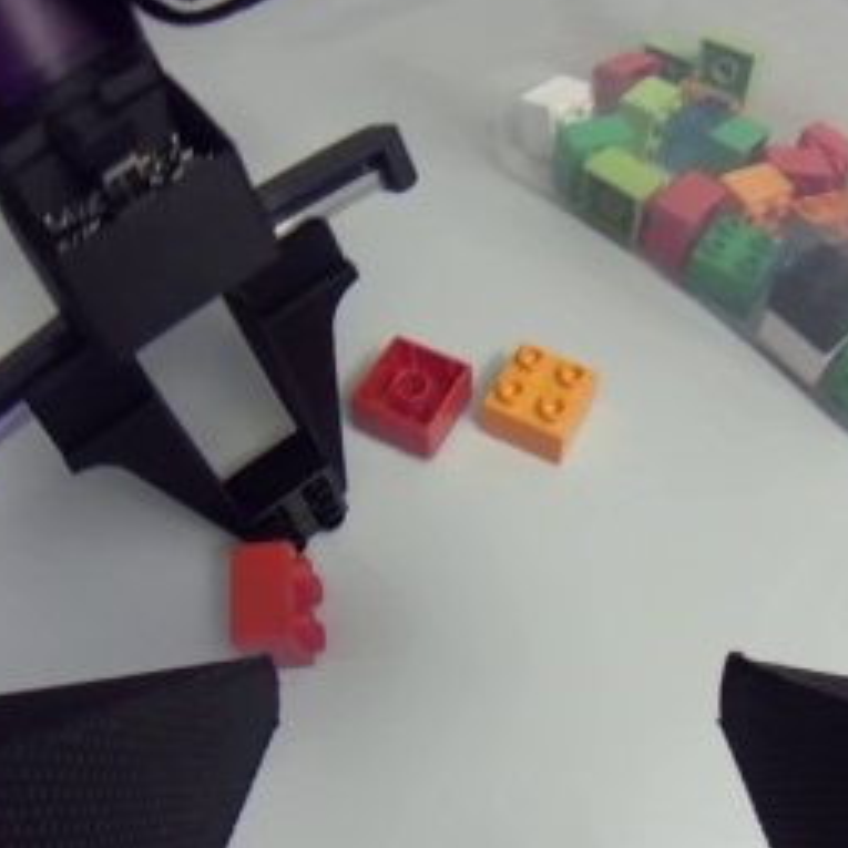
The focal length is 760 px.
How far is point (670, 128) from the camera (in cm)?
24.9
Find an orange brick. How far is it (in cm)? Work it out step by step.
Position in the image: (533, 404)
Opposite edges: (516, 446), (558, 356)
Span in the image = √((558 − 516)² + (446 − 356)²) = 99 px
Physical span ≈ 3.6 cm
Depth = focal length × physical span / span in the image = 760 × 3.6 / 99 = 27.6 cm
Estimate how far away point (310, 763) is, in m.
0.219
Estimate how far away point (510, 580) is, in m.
0.250
